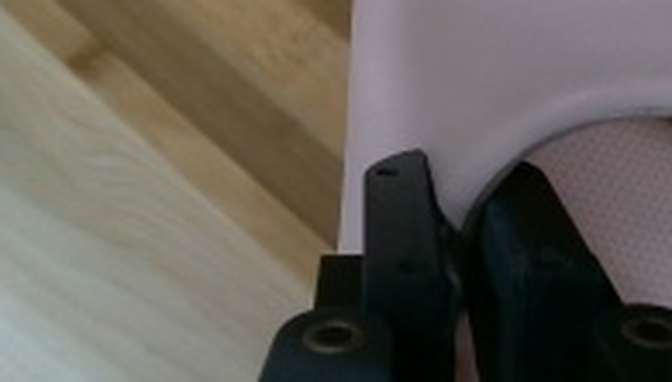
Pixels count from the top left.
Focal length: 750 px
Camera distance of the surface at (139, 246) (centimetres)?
35.0
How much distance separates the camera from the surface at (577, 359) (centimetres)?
7.6
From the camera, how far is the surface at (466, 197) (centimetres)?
9.5
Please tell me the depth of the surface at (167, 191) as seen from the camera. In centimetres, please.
35.8
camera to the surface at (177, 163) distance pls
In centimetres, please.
35.8
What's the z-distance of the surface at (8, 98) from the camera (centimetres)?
36.6
